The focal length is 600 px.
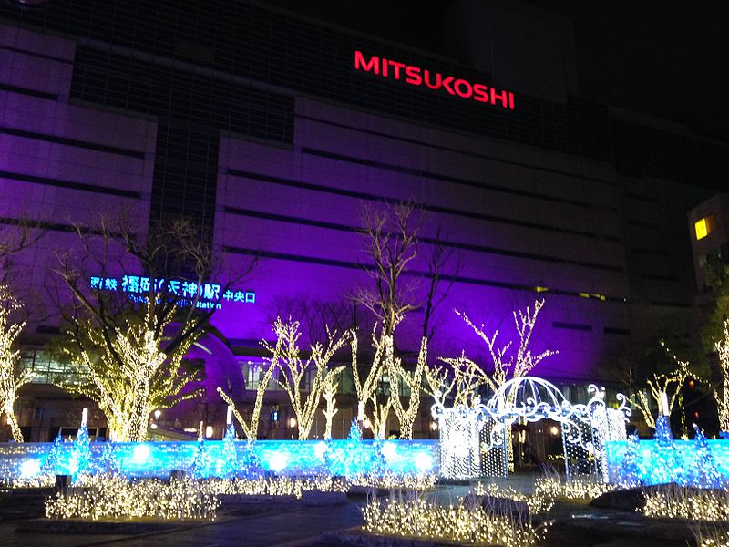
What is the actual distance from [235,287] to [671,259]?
174 feet

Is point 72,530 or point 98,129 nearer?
point 72,530

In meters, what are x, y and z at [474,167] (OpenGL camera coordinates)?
(11.60, 11.21, -62.94)

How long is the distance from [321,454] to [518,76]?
204 feet

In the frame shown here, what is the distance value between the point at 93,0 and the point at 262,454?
47.5 m

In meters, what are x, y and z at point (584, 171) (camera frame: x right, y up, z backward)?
(25.58, 11.81, -69.25)

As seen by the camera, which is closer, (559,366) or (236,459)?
(236,459)

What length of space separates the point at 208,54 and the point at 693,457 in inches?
2047

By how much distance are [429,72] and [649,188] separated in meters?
32.2

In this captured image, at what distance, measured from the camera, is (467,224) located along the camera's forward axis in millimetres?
60906

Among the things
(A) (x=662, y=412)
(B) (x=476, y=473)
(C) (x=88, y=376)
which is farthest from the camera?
(C) (x=88, y=376)

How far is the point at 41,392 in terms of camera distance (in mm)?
37844

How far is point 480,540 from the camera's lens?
8.12 m

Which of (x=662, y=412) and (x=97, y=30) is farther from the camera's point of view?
(x=97, y=30)

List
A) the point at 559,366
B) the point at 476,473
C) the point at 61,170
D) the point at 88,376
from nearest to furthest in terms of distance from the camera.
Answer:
the point at 476,473 → the point at 88,376 → the point at 61,170 → the point at 559,366

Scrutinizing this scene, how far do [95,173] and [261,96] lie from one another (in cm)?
1676

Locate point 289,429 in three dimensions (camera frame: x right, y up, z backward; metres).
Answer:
(-5.37, -11.16, -42.56)

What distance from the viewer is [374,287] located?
2137 inches

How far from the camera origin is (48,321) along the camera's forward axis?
41.8 meters

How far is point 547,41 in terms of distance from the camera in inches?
2849

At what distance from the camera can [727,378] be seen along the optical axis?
29234mm

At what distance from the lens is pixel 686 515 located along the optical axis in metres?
10.8

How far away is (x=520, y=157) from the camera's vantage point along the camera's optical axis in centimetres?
6600
